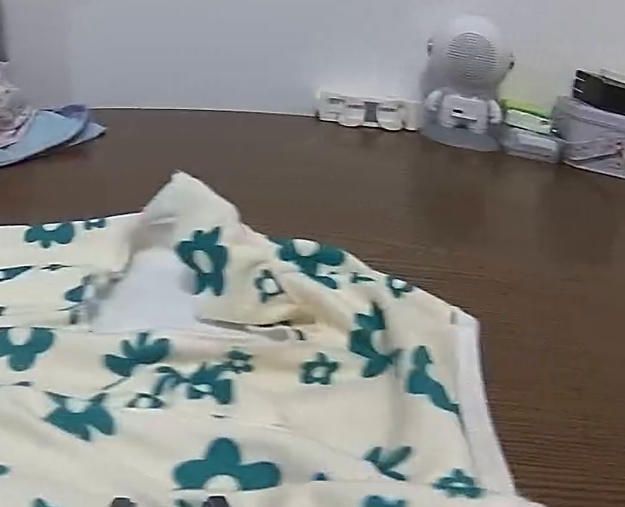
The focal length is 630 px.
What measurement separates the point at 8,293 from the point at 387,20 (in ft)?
1.706

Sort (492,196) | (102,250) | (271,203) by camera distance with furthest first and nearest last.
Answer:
1. (492,196)
2. (271,203)
3. (102,250)

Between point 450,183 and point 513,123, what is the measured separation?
0.174 metres

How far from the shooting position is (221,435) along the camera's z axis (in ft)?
0.589

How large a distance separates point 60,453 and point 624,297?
31.5cm

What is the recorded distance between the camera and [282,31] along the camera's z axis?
66.2 centimetres

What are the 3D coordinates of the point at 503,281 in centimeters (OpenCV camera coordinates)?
(10.6, 1.3, 34.1)

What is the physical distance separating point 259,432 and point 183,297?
0.364 feet

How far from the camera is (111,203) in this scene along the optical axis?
0.397 m

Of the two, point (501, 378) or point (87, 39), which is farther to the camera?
point (87, 39)

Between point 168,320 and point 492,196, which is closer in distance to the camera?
point 168,320

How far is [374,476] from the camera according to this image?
162 mm

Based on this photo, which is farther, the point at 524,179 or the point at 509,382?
the point at 524,179

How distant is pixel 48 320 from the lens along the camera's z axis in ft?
0.807

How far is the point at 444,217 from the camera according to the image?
1.389 ft

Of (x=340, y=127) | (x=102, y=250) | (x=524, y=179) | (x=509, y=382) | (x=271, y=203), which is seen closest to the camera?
(x=509, y=382)

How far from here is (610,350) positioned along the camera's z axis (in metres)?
0.286

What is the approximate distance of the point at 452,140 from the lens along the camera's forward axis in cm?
62.6

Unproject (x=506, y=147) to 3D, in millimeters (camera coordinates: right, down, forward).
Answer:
(199, -111, 625)

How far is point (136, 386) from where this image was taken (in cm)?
20.1

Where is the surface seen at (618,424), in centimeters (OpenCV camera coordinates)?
(12.8, 6.3, 23.3)

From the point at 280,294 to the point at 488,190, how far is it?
0.293 m

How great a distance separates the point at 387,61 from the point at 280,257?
0.474 metres
